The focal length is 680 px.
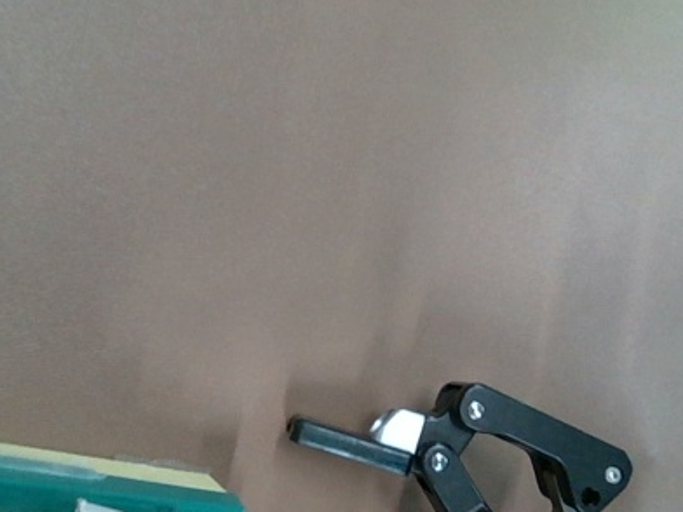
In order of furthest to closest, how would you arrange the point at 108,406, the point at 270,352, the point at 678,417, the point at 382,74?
1. the point at 678,417
2. the point at 382,74
3. the point at 270,352
4. the point at 108,406

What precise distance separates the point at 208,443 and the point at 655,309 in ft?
0.722

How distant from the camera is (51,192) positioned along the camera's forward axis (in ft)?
0.586

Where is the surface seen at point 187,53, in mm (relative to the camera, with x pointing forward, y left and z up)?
(198, 45, 58)

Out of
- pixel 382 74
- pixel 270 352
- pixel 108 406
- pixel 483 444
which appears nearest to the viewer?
pixel 108 406

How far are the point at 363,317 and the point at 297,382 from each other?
0.032 metres

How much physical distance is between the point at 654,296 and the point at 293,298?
0.187m

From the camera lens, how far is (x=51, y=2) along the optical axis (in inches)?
7.04

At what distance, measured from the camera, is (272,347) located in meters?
0.213

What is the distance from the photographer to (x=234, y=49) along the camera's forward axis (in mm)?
206

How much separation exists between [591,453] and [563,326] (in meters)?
0.085

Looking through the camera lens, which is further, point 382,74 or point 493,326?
point 493,326

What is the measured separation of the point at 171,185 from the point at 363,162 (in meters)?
0.067

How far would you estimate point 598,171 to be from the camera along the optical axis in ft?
0.955

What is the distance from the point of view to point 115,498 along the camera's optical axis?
157 mm

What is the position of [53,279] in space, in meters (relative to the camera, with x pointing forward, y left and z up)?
(0.179, 0.078, -0.006)

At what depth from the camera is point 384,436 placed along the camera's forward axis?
0.202 metres

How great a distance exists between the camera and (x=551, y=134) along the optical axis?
276mm

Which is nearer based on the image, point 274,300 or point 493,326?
point 274,300

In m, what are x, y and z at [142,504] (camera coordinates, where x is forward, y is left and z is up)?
(0.161, 0.049, -0.061)

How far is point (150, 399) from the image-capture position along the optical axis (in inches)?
7.56

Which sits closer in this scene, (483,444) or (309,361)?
(309,361)

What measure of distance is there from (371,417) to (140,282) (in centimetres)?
9.3
